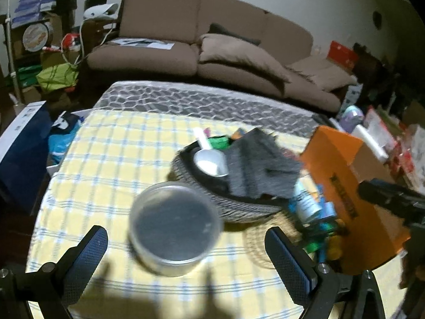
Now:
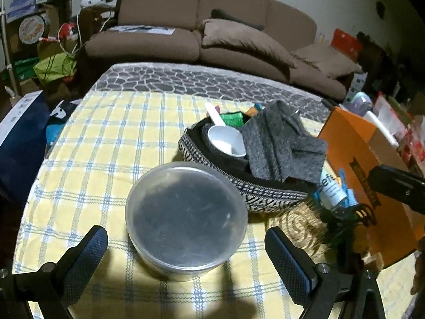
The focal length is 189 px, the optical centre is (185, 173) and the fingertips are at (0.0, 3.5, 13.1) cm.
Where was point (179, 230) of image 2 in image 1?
[171, 234]
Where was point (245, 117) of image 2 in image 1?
[230, 141]
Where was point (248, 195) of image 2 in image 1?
[225, 209]
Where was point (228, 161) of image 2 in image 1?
[210, 180]
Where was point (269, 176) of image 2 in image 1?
[244, 192]
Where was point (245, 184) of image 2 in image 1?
[223, 199]
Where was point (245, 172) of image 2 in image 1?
[224, 189]
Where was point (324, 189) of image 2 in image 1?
[298, 203]
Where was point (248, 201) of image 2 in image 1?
[225, 213]
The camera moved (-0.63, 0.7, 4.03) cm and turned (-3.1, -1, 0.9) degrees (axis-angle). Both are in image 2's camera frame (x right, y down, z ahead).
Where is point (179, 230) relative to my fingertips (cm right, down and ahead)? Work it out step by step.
In image 1: (171, 234)
Lens distortion: small
With the camera's turn undone = (171, 234) rotated by (3.1, 1, -0.9) degrees = (175, 223)
Parallax in y = 223 - 230 = -7 px, too small to triangulate
Depth: about 11.8 cm
Right of the camera = (x - centre x) * depth / focal length = (179 - 185) * 11.8 / 189 = -0.4 cm
Down from the camera = (y - centre y) * depth / focal length = (230 - 173) * 11.8 / 189 = 3.6 cm
From the fingertips = (right, down, depth) - fingertips = (-0.4, 3.6, 11.8) - (0.0, 3.5, 13.1) = (-0.4, 0.1, -1.3) cm
Between the fingers? yes
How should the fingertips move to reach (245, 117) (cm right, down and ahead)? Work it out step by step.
In image 1: (230, 141)
Lens distortion: too large to triangulate
Depth: about 21.4 cm
Right of the camera: about 7.2 cm
Down from the camera: about -6.8 cm
From the fingertips = (right, down, depth) - fingertips = (7.2, -6.8, 21.4) - (0.0, 3.5, 13.1) = (7.2, -10.3, 8.3) cm
Between the fingers? no
